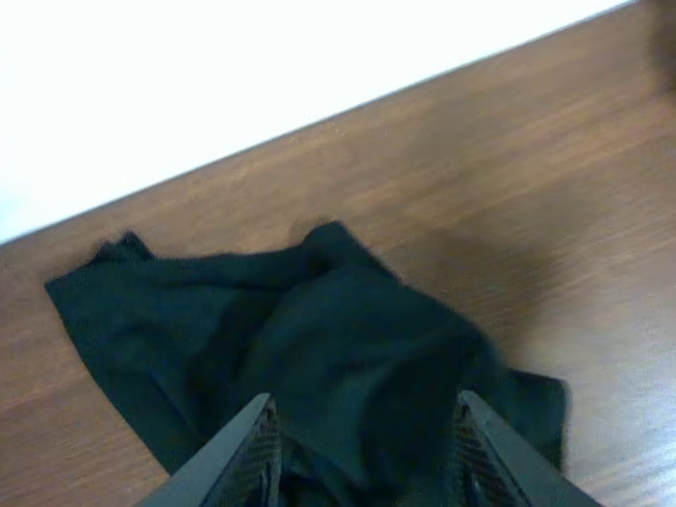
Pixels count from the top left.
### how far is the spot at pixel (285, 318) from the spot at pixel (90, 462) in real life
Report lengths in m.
0.202m

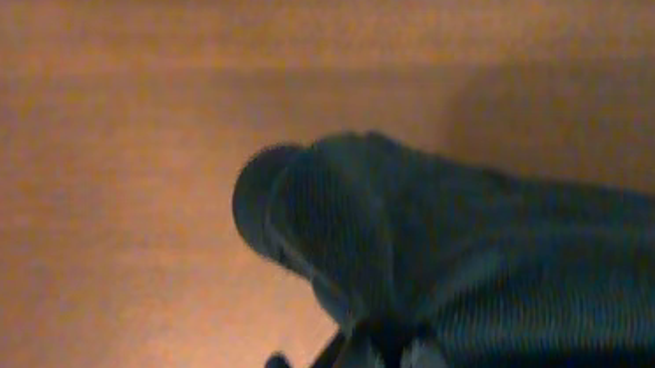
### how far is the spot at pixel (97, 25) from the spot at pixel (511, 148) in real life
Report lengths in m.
0.296m

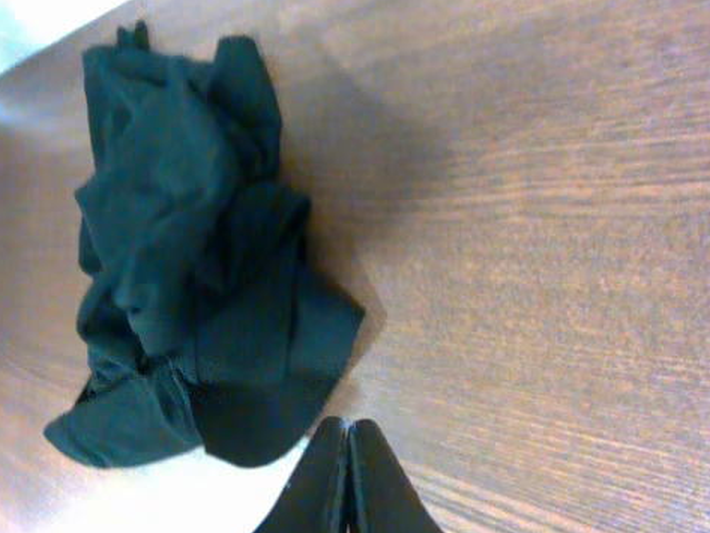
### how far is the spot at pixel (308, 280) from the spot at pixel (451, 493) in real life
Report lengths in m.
0.144m

